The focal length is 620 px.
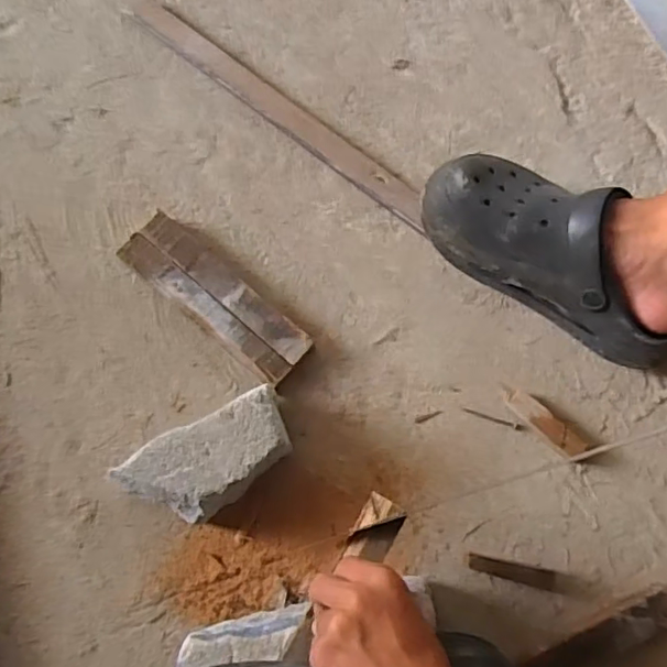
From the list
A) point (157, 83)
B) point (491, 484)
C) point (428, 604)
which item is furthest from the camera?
point (157, 83)

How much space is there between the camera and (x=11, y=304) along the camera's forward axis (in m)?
0.61

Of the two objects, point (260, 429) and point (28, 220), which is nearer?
point (260, 429)

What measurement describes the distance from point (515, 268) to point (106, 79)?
47.4 centimetres

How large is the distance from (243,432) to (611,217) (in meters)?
0.36

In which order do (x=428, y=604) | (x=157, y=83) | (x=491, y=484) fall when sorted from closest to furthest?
(x=428, y=604)
(x=491, y=484)
(x=157, y=83)

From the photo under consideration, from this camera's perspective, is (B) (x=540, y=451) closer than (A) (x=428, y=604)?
No

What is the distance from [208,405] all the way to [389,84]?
0.39 m

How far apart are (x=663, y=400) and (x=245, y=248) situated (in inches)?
17.01

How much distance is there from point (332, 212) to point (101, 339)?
10.32 inches

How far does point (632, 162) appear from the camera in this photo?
0.65 metres

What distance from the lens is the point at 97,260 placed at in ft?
2.05

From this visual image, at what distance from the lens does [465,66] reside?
0.68 meters

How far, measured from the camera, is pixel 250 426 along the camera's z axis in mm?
524

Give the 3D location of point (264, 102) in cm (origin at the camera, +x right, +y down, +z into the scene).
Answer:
(-7.3, -24.4, 65.7)

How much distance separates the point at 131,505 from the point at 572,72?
0.64 metres

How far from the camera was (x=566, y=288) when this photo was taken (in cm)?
54.8

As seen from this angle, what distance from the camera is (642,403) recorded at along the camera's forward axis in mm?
592

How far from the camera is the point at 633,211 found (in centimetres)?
51.9

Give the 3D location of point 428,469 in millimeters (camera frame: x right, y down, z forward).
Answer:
(89, 127, 580)

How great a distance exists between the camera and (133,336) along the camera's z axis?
607 mm

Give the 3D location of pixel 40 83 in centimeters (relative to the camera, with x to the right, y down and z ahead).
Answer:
(-31.6, -27.0, 66.9)

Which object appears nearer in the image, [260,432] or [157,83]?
[260,432]
